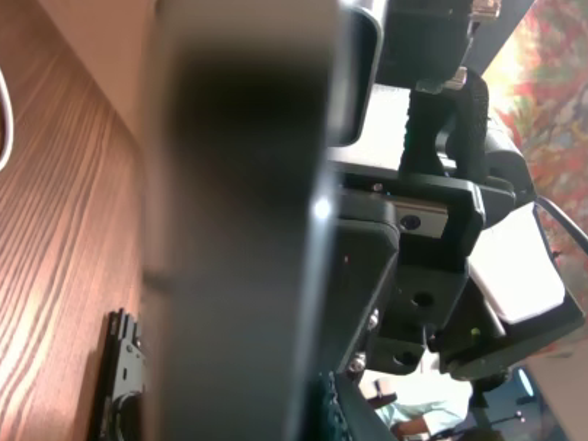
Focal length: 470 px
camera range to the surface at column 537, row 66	7.5 feet
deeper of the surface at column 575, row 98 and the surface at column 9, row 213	the surface at column 575, row 98
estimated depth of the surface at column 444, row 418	6.8 feet
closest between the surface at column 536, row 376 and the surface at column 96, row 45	the surface at column 96, row 45
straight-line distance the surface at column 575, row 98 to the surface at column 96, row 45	7.9 feet
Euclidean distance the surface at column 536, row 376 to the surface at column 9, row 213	12.9 feet
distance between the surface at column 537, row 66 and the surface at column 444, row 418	5.6 feet
